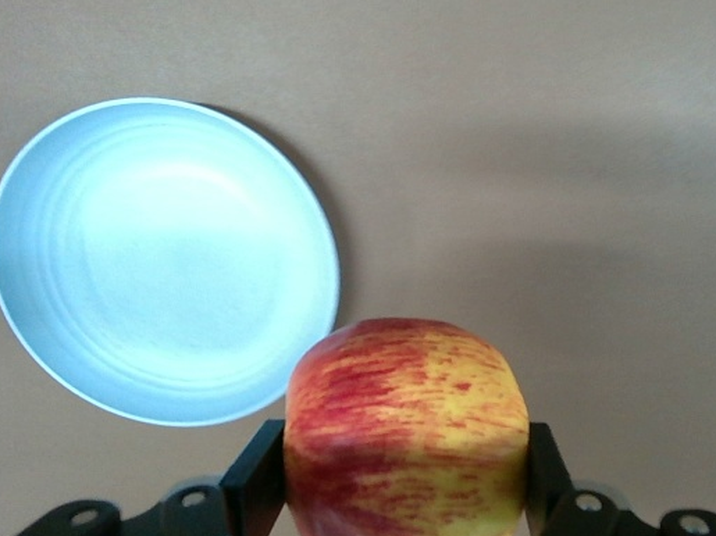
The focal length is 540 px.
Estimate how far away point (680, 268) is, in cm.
35.3
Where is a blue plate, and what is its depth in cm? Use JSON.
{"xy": [164, 261], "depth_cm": 33.0}
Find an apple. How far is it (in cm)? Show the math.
Location: (405, 432)
Endpoints: (285, 453), (526, 453)
Span in pixels = 526 − 285 = 241 px
Actual span ≈ 6.0 cm
Depth = focal length × actual span ÷ span in pixels = 540 × 6.0 ÷ 241 = 13.4 cm
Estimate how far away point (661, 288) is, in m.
0.35
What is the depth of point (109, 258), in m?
0.33
